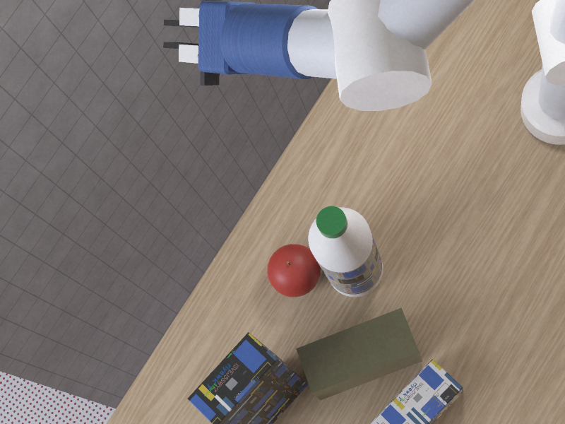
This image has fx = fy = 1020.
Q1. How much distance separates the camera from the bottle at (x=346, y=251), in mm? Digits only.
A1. 1039

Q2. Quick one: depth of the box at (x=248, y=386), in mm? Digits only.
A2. 990

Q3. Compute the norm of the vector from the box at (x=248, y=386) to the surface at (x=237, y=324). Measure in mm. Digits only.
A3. 220

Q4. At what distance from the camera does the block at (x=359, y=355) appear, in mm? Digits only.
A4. 1106

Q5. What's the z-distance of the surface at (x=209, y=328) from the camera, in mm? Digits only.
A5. 1211

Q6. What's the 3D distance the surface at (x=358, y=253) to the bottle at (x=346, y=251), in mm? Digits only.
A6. 16

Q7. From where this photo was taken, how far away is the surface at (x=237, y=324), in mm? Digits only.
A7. 1206

